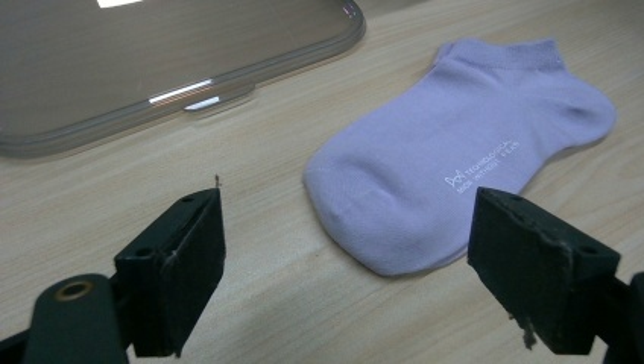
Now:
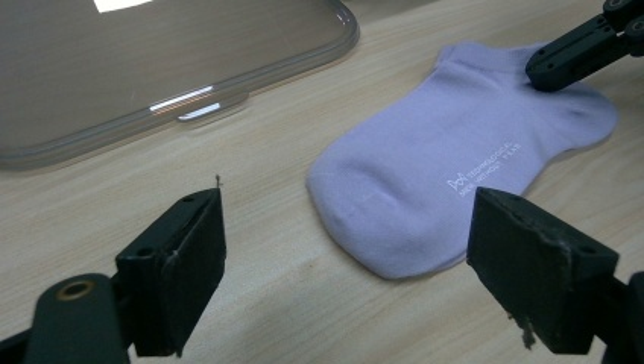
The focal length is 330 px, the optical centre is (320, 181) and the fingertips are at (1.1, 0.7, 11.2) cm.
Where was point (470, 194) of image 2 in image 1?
[468, 192]
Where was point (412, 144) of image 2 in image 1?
[410, 141]
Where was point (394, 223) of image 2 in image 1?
[390, 220]
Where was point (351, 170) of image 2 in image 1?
[348, 166]
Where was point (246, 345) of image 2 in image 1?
[253, 332]
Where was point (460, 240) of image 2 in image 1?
[457, 237]
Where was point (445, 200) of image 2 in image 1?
[443, 197]
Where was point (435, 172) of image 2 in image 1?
[432, 169]
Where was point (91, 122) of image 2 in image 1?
[98, 111]
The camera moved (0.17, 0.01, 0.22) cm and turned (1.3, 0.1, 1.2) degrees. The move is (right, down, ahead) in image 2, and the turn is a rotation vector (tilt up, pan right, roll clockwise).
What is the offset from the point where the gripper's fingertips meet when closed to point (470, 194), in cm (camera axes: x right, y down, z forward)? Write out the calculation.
In image 1: (468, 192)
Lens distortion: small
Corrected for the turn = (468, 192) rotated by (-1.3, -0.1, -1.2) degrees = (468, 196)
Disparity in x = 468 - 470 = -2 px, too small to triangulate
Depth by eye ≈ 15.2 cm
Right of the camera = (x - centre x) × depth / focal length = (470 - 320) × 15.2 / 330 = 6.9 cm
Down from the camera = (y - centre y) × depth / focal length = (194 - 181) × 15.2 / 330 = 0.6 cm
Offset = (right, down, depth) - fingertips = (6.9, 0.6, 15.2) - (1.1, 0.7, 11.2) = (5.8, -0.1, 4.0) cm
If I closed now, would that point be between the fingertips? no
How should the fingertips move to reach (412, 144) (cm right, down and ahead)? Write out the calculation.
In image 1: (410, 141)
Lens distortion: small
Corrected for the turn = (410, 141) rotated by (-1.3, -0.1, -1.2) degrees = (408, 147)
Disparity in x = 408 - 412 = -4 px, too small to triangulate
Depth by eye ≈ 16.7 cm
Right of the camera = (x - centre x) × depth / focal length = (412 - 320) × 16.7 / 330 = 4.7 cm
Down from the camera = (y - centre y) × depth / focal length = (144 - 181) × 16.7 / 330 = -1.9 cm
Offset = (right, down, depth) - fingertips = (4.7, -1.9, 16.7) - (1.1, 0.7, 11.2) = (3.6, -2.6, 5.5) cm
If I closed now, would that point be between the fingertips? no
